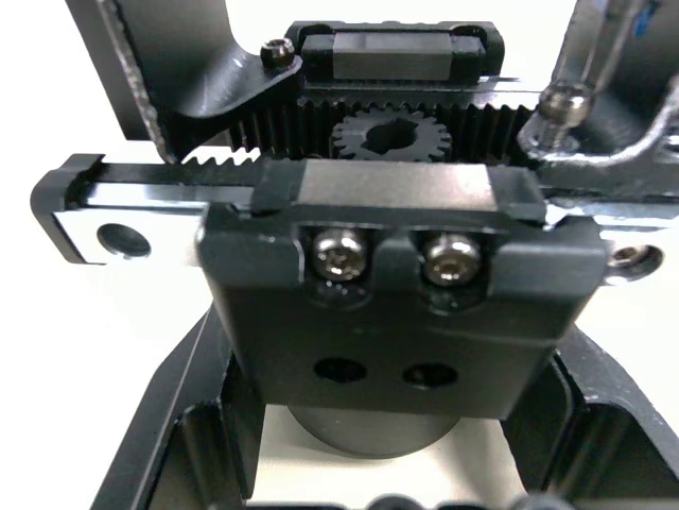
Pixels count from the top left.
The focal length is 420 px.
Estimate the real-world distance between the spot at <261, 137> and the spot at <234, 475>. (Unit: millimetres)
around 52mm
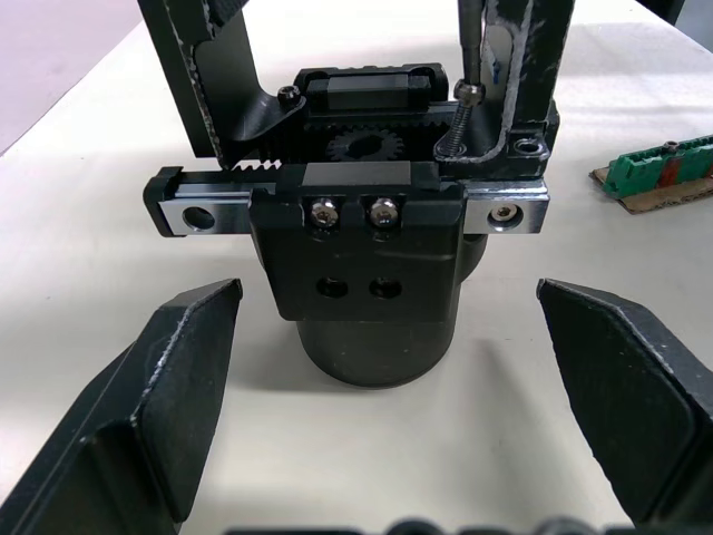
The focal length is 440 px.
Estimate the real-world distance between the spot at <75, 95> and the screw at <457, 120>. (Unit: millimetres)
around 287mm
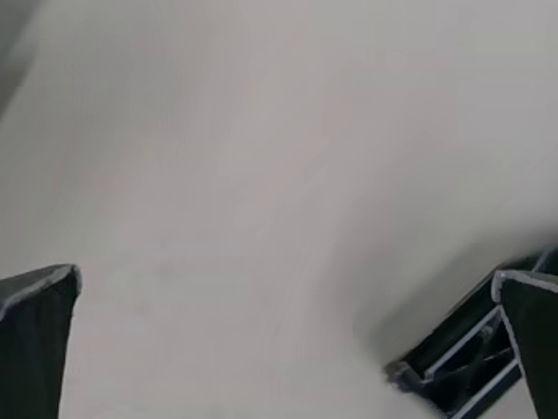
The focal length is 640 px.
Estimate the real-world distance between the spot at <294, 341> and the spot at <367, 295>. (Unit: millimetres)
around 26mm
